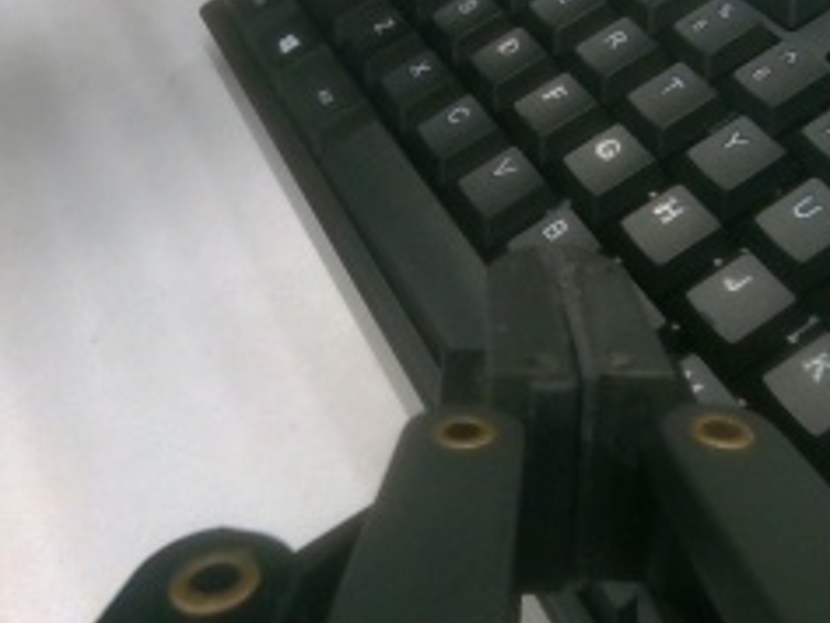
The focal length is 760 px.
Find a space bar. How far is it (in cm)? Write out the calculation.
Pixel: (425, 253)
Edges: (380, 261), (448, 219)
Size in the image = sqrt((448 - 380)^2 + (261 - 219)^2) = 80 px
True size ≈ 1.6 cm
Depth = focal length * true size / size in the image = 760 * 1.6 / 80 = 15.2 cm
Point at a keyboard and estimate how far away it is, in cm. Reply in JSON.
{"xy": [569, 54], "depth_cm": 16.8}
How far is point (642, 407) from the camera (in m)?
0.074
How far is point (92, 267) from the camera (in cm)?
19.0
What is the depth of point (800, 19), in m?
0.158
